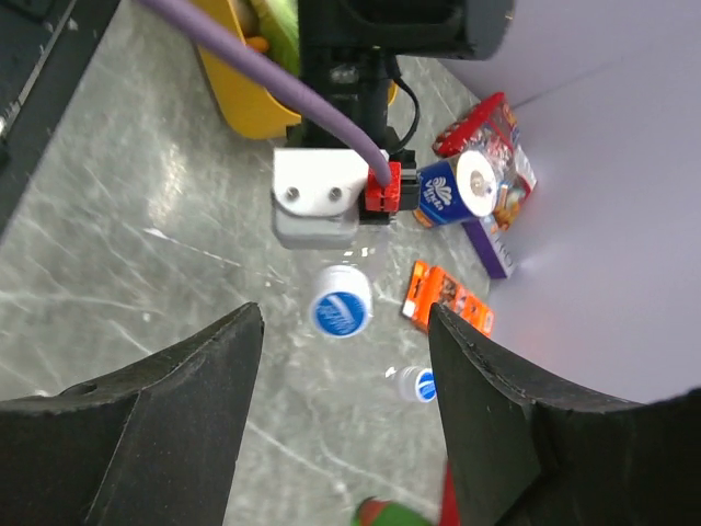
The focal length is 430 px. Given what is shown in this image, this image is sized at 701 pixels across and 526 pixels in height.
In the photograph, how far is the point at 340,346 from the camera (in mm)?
587

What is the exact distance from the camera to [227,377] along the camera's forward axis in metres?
0.11

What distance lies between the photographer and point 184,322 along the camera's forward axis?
46.0 centimetres

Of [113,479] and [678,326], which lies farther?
[678,326]

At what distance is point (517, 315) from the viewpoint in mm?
789

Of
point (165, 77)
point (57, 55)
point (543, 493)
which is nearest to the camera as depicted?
point (543, 493)

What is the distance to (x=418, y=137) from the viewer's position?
74.6 cm

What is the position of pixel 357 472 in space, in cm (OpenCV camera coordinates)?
(-0.2, 28.8, 58.2)

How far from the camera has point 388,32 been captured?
0.714 feet

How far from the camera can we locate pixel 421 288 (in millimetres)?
684

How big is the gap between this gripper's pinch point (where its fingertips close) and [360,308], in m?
0.06

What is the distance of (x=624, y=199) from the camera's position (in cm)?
70.7

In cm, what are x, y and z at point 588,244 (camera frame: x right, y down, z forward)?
(39.3, -2.7, 73.2)

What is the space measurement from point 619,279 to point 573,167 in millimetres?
241

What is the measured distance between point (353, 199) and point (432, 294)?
50.2cm

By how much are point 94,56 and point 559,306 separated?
74.0cm

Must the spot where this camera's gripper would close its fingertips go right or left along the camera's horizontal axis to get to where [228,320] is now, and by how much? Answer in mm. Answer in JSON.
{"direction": "left", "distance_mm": 32}

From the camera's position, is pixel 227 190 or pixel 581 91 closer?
pixel 227 190

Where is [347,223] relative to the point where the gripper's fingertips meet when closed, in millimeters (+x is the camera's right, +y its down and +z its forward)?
(0, -36, 57)

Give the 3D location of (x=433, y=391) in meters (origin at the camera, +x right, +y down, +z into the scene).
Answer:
(0.067, 0.118, 0.388)

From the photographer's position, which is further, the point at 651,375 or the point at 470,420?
the point at 651,375

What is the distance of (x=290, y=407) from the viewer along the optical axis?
20.81 inches

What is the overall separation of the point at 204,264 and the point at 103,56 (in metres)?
0.24

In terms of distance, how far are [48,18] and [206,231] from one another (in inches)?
9.77

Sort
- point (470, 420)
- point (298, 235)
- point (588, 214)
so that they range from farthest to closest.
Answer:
point (588, 214)
point (298, 235)
point (470, 420)

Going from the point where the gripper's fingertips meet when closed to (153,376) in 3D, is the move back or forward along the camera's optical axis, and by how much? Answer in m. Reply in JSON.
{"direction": "back", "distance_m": 0.065}

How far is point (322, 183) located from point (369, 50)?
0.301 feet
